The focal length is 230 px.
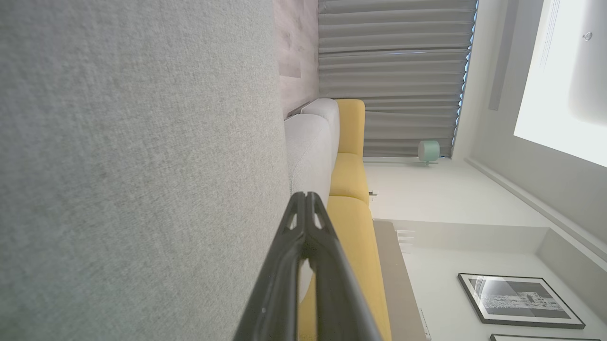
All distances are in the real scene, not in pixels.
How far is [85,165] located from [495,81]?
397.1 centimetres

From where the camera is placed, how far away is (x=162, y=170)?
134 millimetres

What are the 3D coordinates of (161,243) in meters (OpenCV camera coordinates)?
(-0.083, 0.037, 0.135)

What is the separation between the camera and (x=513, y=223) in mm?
1871

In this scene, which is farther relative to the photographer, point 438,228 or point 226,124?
point 438,228

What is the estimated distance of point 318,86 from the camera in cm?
333.5

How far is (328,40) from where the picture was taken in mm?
3166

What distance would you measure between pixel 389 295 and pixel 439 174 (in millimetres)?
2187

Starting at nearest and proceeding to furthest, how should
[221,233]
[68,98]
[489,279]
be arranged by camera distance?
[68,98] → [221,233] → [489,279]

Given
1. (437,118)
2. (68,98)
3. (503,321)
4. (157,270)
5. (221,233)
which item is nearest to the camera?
(68,98)

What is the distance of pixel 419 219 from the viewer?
1.992 metres

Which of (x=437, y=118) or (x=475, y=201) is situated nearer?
(x=475, y=201)

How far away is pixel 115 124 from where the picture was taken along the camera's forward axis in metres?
0.106

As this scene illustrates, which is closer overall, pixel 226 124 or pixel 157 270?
pixel 157 270

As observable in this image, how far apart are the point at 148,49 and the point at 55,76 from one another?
50mm

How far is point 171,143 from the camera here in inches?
5.48

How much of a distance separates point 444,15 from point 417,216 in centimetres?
265.3

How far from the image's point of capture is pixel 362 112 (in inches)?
108.31

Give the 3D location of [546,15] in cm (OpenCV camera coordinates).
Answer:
(234.5, -159.9, 205.4)

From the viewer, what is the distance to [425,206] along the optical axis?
2.192 meters

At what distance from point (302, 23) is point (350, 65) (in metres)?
1.322

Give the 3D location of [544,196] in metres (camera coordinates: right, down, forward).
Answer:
(2.281, 0.150, 2.094)

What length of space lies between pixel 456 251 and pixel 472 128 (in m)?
2.158
